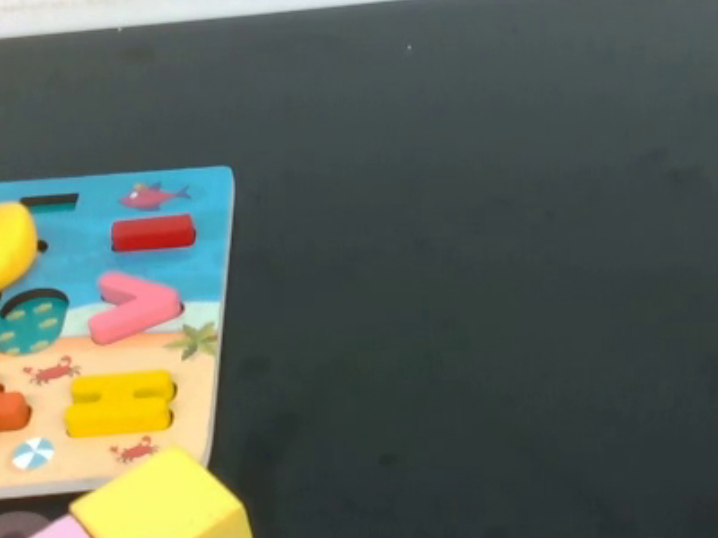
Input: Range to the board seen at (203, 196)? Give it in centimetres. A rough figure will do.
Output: Roughly 41 cm.
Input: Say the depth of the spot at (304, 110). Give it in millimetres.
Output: Roughly 458 mm.
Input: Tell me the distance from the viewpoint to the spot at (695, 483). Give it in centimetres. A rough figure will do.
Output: Maybe 29 cm.
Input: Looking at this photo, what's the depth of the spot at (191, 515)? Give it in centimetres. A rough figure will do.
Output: Approximately 25 cm.
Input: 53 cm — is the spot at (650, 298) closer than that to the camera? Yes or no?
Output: Yes.
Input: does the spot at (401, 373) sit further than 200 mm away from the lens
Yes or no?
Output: Yes.
